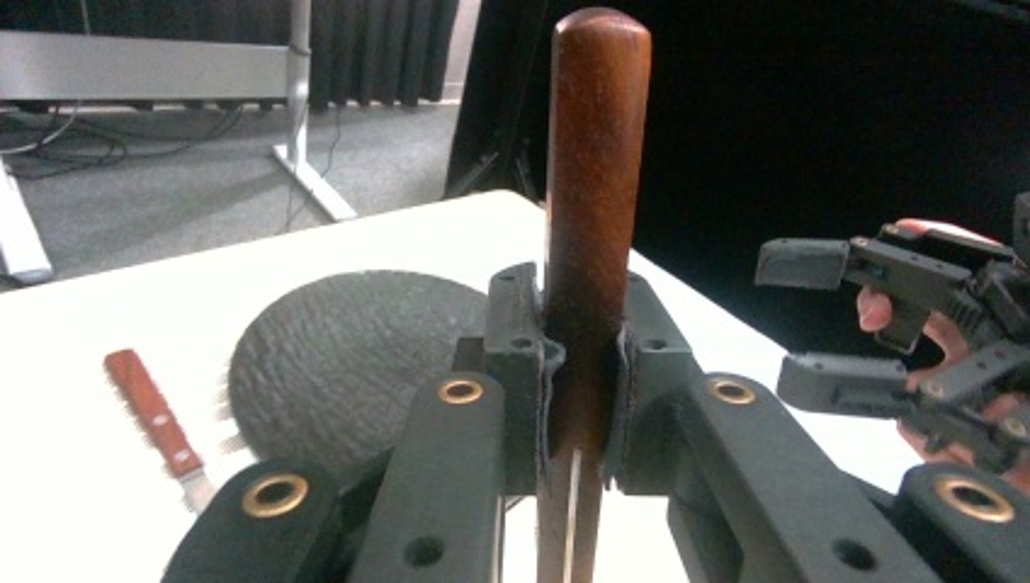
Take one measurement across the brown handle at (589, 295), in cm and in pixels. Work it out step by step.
True size ~ 1.2 cm
Edges: (546, 294), (623, 297)
Size in pixels = sqrt((623 - 546)**2 + (297 - 294)**2) = 77 px
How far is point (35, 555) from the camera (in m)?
0.226
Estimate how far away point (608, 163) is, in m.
0.075
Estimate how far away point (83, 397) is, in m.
0.287
